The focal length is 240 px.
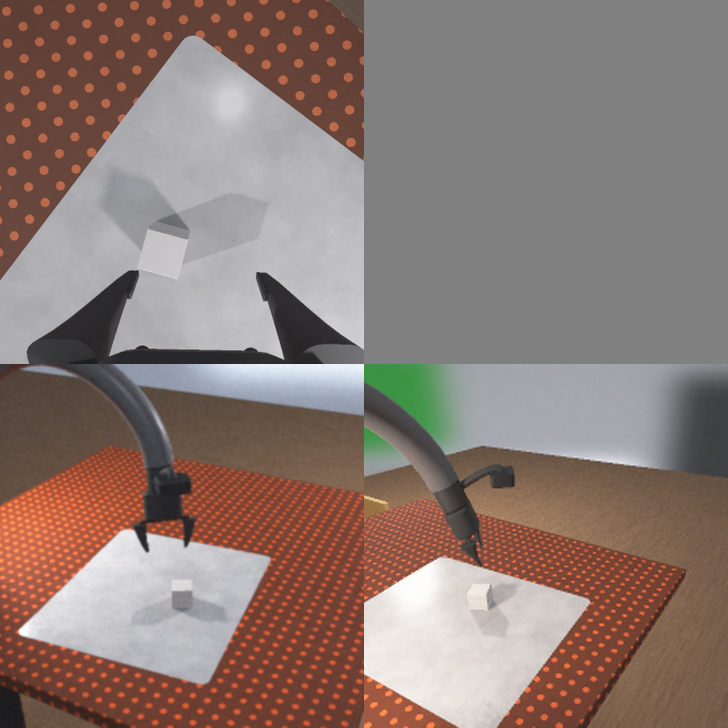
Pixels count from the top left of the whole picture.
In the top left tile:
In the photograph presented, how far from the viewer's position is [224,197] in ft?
0.885

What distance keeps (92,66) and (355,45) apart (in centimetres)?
29.5

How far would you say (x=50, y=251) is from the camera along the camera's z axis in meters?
0.283

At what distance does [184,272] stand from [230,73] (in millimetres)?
229

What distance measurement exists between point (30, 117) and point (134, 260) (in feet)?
0.656

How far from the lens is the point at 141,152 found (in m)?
0.276

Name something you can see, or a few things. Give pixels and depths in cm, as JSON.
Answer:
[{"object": "cube", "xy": [164, 249], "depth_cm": 23.3}]

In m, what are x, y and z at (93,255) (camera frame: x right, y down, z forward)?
(-0.098, 0.082, 0.280)

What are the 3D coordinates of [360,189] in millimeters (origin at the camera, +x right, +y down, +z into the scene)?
(198, 9, 259)

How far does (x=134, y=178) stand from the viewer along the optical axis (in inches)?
10.89

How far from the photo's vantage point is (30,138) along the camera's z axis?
285 millimetres

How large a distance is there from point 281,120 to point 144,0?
20.5 centimetres

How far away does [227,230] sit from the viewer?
0.269 meters

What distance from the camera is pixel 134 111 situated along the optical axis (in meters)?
0.277

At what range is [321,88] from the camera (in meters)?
0.263
